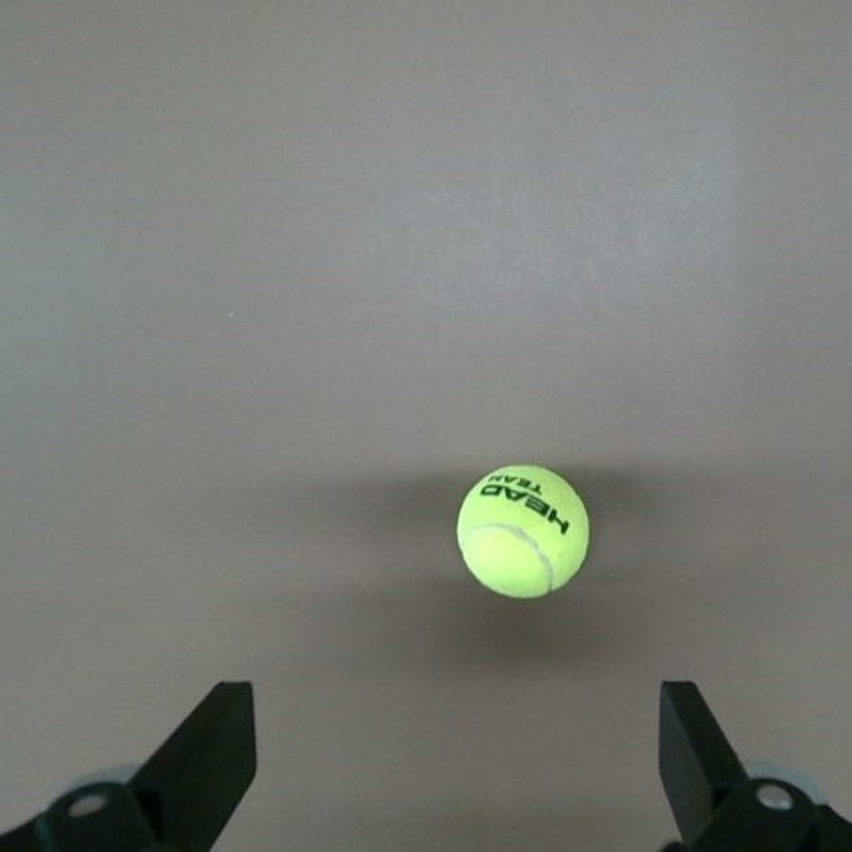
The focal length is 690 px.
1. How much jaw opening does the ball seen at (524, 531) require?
0.065 meters.
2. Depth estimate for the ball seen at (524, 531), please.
0.323 meters.
